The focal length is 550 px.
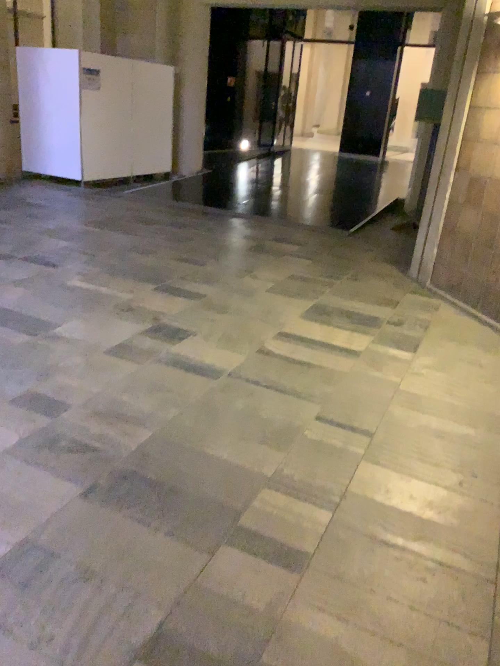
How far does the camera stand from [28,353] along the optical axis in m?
3.24

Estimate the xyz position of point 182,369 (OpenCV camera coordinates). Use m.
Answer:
(-0.39, 0.26, 3.23)

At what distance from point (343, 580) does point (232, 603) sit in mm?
395

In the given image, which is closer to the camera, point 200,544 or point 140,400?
point 200,544

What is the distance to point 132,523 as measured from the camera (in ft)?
6.66

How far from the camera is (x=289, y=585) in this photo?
1.83 m

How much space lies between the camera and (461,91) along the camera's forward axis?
14.7 feet

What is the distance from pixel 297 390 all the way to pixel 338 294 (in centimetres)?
185

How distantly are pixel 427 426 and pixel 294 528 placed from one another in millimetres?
1112

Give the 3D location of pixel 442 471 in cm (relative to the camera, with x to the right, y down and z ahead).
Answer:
(88, 66, 250)

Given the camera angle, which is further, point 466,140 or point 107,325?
point 466,140

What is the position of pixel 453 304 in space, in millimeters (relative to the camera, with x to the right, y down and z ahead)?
(1732, -181, 4699)

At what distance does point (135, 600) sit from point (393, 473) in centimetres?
125

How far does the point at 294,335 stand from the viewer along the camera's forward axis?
3.87m

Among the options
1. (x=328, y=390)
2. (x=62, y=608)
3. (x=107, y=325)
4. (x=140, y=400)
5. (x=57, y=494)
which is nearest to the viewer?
(x=62, y=608)

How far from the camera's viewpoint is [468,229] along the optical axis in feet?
15.1

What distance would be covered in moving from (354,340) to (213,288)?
1377 millimetres

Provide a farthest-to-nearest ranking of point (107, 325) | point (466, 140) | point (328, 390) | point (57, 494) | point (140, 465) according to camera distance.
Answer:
point (466, 140), point (107, 325), point (328, 390), point (140, 465), point (57, 494)

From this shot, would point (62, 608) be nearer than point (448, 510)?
Yes

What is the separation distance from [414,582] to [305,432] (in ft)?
3.10

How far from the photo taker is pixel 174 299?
4340mm

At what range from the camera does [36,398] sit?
280 centimetres

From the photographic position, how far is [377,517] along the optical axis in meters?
2.17
